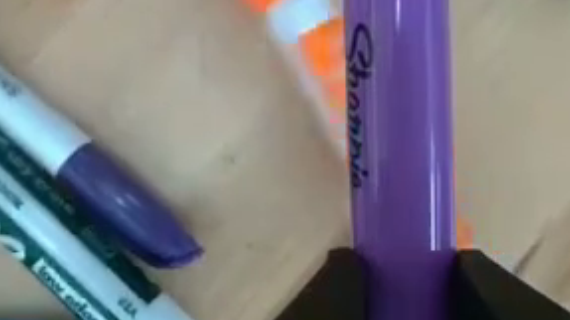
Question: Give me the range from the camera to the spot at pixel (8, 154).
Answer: 15.7 cm

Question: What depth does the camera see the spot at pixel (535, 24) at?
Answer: 17.0 cm

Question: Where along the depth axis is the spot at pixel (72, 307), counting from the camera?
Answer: 15.5 cm

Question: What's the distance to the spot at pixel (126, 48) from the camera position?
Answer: 16.7 cm

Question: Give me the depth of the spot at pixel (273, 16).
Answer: 15.9 cm

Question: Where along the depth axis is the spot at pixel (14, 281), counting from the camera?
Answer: 16.7 cm

